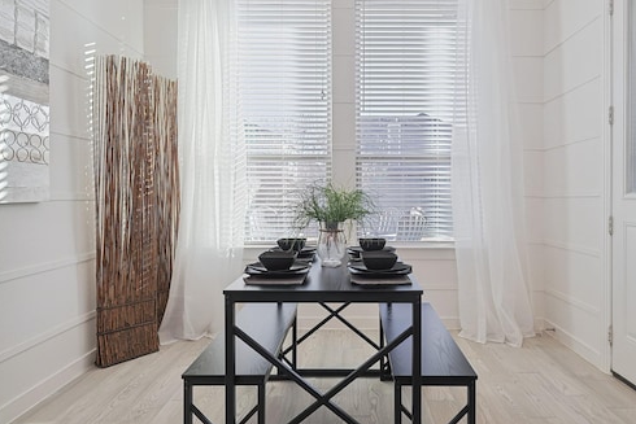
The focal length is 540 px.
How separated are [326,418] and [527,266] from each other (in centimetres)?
205

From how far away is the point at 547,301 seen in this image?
12.8 ft

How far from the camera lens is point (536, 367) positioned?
3113mm

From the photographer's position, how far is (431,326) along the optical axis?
7.91 feet

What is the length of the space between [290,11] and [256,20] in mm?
260

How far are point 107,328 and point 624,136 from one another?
10.4ft

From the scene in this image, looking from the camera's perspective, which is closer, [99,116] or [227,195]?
[99,116]

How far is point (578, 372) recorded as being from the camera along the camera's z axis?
3.01 meters

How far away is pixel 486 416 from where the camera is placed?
8.01ft

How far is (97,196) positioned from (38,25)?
3.26 feet

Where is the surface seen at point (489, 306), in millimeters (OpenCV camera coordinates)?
(1205, 662, 3713)

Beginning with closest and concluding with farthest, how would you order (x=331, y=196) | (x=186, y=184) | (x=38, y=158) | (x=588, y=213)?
1. (x=331, y=196)
2. (x=38, y=158)
3. (x=588, y=213)
4. (x=186, y=184)

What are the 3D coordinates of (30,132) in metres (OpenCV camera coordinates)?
(-1.37, -0.38, 2.62)

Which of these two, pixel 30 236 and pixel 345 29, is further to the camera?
pixel 345 29

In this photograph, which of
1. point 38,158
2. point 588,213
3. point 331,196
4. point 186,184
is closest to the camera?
point 331,196

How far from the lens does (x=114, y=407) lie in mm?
2656

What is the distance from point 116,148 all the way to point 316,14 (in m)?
1.75

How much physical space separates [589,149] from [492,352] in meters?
1.42

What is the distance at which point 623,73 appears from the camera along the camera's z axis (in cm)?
282

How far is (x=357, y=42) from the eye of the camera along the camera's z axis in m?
3.96

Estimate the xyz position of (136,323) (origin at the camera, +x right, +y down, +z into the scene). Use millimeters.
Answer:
(-1125, 694, 3437)

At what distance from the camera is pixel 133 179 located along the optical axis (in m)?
3.41

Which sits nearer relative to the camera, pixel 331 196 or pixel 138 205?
pixel 331 196
